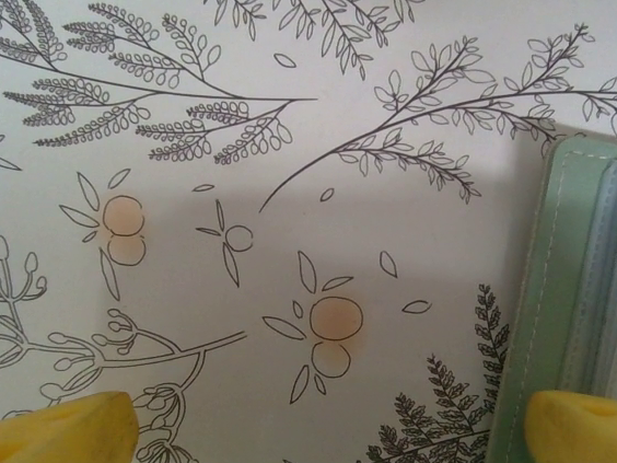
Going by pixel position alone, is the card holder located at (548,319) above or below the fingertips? above
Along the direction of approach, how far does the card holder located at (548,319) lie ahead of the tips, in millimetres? 15 millimetres
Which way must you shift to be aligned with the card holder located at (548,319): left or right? right
